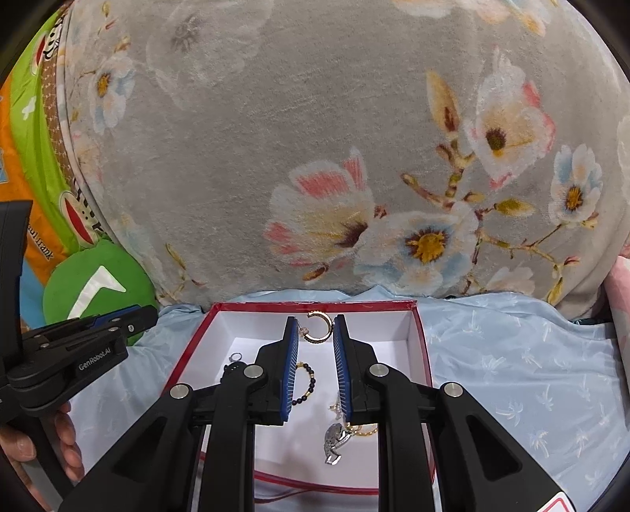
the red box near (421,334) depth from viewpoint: 27.5 centimetres.
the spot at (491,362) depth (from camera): 28.8 centimetres.
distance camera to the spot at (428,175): 28.5 centimetres.
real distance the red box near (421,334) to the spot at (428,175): 20.8 centimetres.
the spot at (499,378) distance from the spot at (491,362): 3.2 centimetres.
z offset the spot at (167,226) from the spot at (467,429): 35.5 centimetres.
